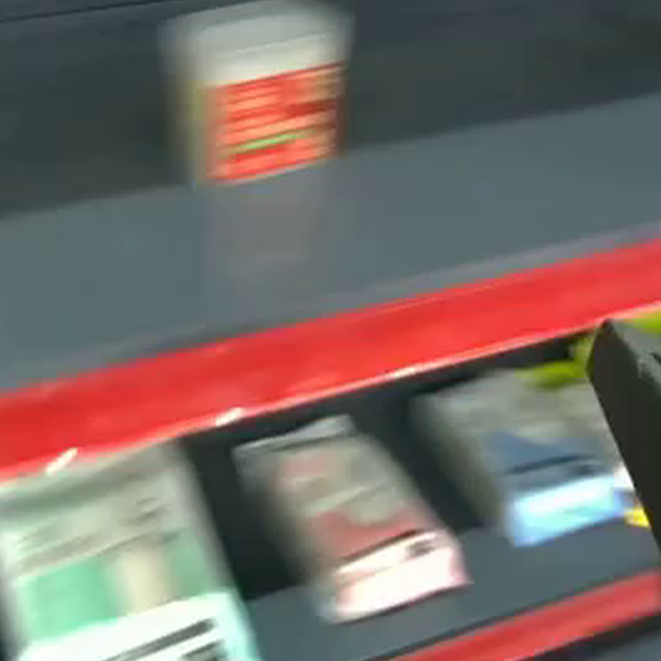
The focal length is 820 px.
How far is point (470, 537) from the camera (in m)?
0.796
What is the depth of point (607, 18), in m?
0.680
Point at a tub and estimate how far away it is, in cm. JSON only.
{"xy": [259, 90], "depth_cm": 46.1}
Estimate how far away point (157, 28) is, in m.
0.602
